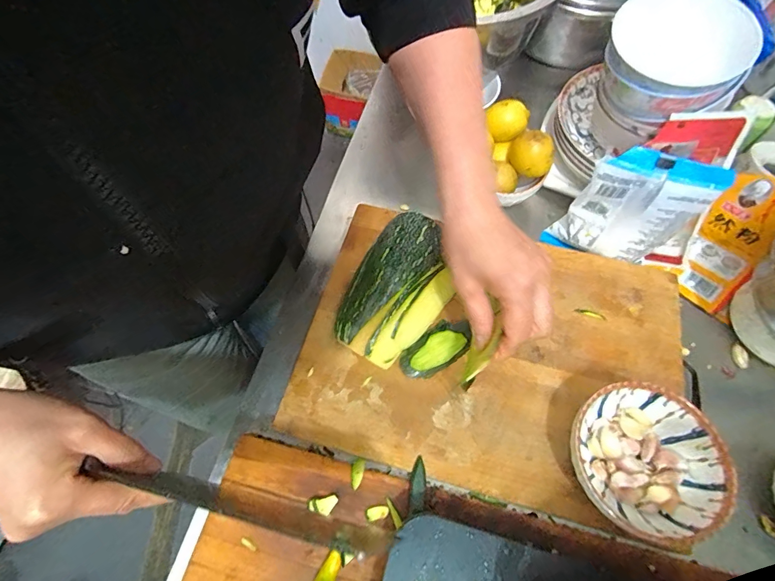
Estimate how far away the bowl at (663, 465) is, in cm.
33.1
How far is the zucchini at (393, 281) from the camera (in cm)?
40.1
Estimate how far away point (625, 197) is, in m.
0.393
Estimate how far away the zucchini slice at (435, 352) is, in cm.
40.2
